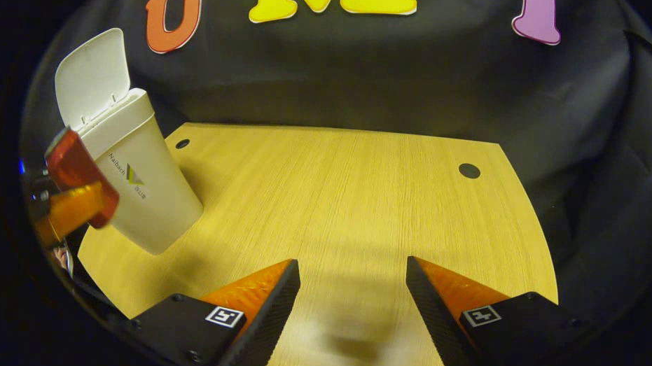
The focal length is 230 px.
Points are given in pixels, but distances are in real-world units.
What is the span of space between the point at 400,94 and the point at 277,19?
13.31 inches

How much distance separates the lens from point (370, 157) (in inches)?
19.42

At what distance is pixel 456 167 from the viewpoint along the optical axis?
441 millimetres

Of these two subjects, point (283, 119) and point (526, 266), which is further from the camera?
point (283, 119)

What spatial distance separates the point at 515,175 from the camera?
394mm

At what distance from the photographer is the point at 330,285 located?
29.6cm

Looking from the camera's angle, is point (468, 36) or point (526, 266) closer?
point (526, 266)

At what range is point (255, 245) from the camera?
35.5 cm

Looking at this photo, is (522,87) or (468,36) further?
(522,87)

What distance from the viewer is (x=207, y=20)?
13.95 inches

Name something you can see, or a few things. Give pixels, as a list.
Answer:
- can (71, 164)
- bin (144, 186)

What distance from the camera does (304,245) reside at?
350 millimetres

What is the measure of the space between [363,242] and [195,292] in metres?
0.310

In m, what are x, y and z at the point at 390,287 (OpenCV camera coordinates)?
(0.086, 0.175, 0.280)

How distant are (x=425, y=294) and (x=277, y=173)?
42.0 cm

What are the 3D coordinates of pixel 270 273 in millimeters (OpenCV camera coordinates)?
(-37, 66, 131)

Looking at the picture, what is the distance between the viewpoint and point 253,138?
593 mm

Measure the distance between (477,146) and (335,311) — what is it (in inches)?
21.56
